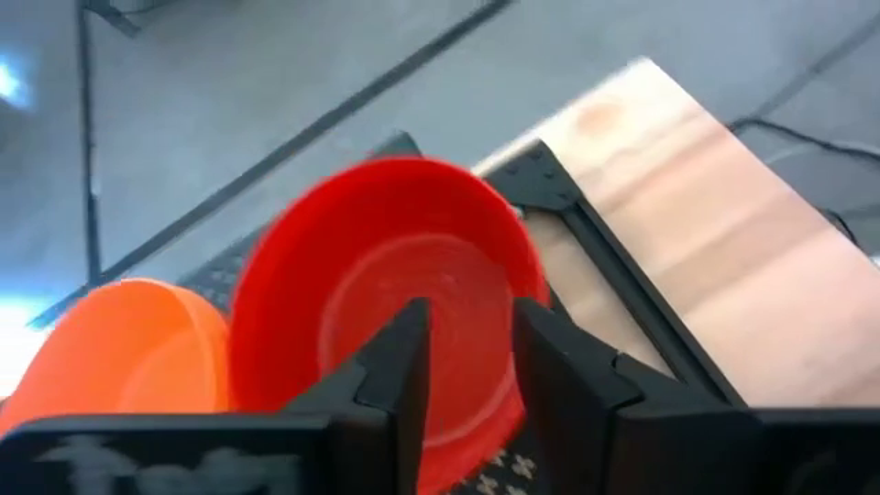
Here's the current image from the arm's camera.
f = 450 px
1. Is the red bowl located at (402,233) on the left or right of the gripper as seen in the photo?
left
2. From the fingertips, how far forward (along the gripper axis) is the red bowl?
9.6 centimetres
